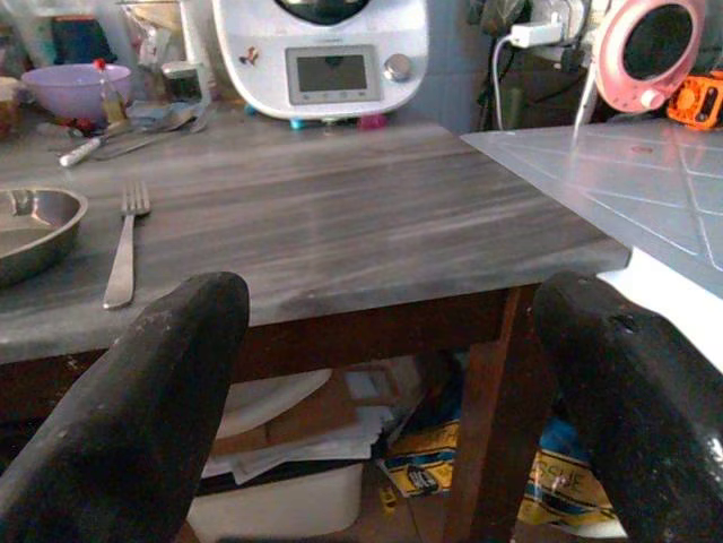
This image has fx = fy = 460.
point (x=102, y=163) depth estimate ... 51cm.
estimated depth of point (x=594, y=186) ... 43cm.
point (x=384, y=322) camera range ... 34cm.
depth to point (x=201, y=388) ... 8cm.
